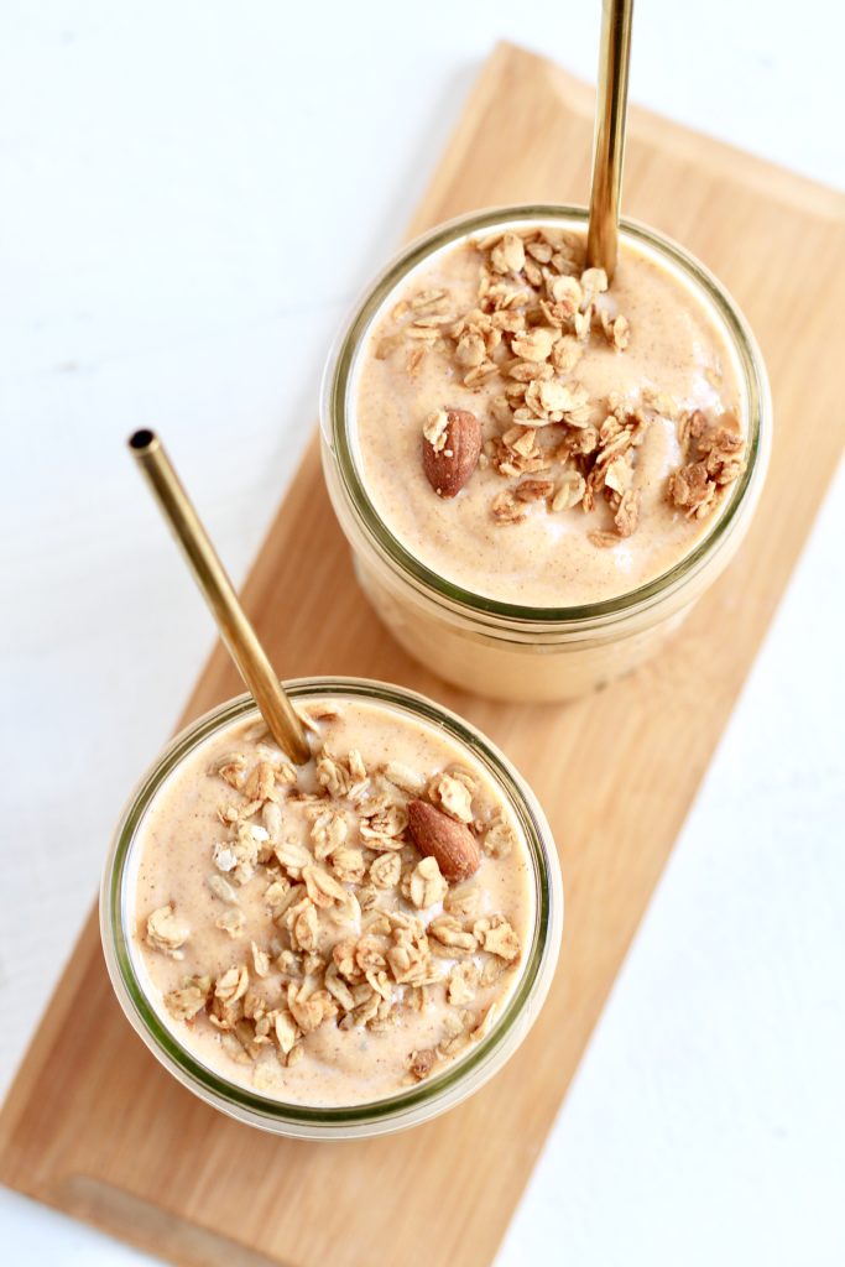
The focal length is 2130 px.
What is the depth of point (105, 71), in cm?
59.9
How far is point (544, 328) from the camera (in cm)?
47.5
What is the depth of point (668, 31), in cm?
59.8
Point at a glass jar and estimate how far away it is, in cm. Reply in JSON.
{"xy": [511, 627], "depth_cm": 46.7}
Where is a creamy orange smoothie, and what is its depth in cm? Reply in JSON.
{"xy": [330, 905], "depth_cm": 45.6}
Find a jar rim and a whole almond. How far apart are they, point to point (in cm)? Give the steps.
Jar rim: pixel (381, 1106), depth ≈ 45.3 cm
Whole almond: pixel (454, 454), depth ≈ 46.3 cm
Difference in the image plane ≈ 14.1 cm
Depth difference = 46.3 - 45.3 = 1.0 cm
Straight-line distance = √(difference in the image plane² + depth difference²) = √(14.1² + 1.0²) = 14.1 cm
